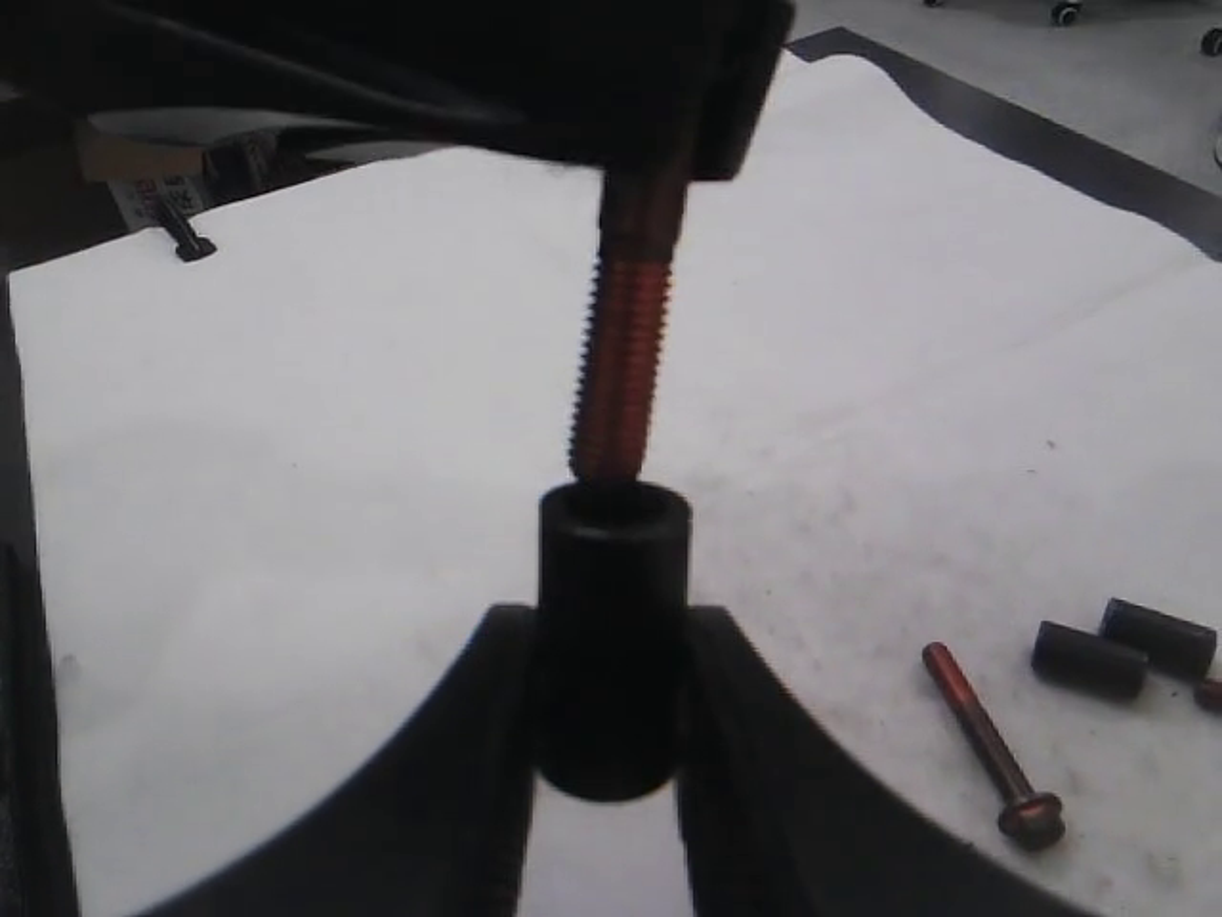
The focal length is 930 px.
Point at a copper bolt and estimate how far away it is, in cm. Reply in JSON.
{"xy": [642, 205], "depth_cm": 10.1}
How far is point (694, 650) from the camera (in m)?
0.104
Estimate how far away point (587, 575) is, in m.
0.106
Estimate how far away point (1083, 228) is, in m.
0.548
